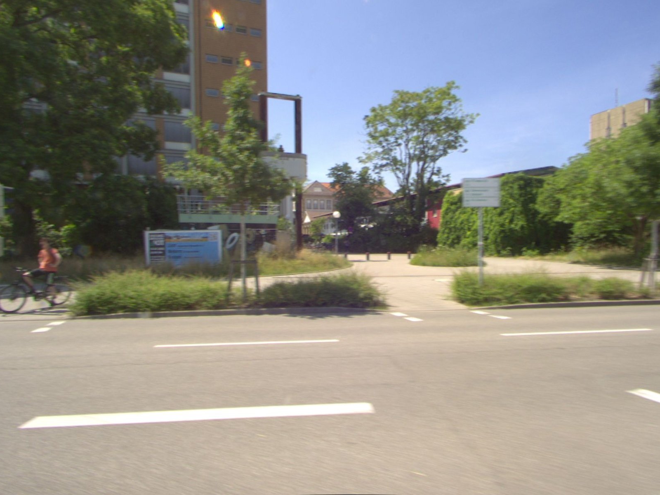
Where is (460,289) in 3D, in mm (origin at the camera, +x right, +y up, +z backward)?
(3647, -1129, -11177)

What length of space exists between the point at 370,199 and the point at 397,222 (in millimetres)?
6057

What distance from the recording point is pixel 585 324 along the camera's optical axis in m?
8.10

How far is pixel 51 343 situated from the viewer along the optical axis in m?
7.14

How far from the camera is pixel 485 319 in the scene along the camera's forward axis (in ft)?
29.1

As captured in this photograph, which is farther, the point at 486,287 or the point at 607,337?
the point at 486,287

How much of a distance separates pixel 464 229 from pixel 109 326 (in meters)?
30.1

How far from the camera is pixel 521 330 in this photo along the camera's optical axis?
7.66m

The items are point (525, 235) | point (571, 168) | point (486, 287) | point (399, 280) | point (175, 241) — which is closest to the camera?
point (486, 287)

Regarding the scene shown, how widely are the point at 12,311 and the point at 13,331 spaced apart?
272cm

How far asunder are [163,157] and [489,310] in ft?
29.7

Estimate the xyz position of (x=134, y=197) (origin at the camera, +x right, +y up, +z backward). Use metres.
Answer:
(-10.16, 2.48, -21.62)

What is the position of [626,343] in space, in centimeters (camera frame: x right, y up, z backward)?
(490, -153, -646)

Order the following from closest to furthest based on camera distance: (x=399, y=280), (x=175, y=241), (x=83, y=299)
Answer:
(x=83, y=299)
(x=399, y=280)
(x=175, y=241)

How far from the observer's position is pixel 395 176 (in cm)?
4403

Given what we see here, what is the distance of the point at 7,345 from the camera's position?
7.04 meters

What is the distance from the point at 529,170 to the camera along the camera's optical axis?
159 ft

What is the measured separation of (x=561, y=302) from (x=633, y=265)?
14.1 m

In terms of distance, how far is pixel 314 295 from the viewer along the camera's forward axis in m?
10.4

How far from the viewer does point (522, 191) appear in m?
29.1

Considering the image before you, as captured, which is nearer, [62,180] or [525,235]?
[62,180]

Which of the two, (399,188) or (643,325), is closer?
(643,325)

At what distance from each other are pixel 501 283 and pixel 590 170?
14.1 m
